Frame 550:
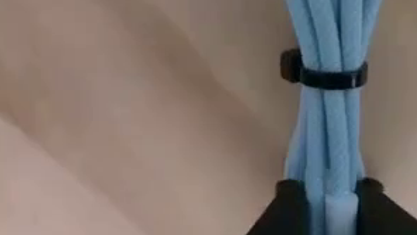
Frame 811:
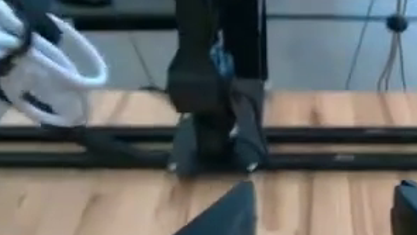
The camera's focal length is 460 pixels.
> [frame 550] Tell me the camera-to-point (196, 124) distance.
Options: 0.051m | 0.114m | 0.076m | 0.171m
0.114m
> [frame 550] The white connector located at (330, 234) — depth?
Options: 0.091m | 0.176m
0.091m
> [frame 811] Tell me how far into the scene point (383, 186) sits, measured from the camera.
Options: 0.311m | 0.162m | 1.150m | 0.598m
0.598m
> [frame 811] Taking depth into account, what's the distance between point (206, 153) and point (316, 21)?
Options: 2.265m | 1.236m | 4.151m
2.265m
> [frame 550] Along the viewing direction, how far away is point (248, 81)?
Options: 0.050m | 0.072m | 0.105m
0.105m
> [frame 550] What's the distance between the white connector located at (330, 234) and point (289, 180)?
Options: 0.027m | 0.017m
0.017m
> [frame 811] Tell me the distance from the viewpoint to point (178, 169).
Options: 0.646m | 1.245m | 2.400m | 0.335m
0.646m
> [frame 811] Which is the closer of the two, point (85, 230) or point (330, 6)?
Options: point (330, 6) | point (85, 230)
point (85, 230)
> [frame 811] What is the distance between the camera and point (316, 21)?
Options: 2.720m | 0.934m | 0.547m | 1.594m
2.720m
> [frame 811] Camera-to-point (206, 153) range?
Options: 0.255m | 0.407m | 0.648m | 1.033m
0.648m
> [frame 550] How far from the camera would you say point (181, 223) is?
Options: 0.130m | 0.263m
0.130m
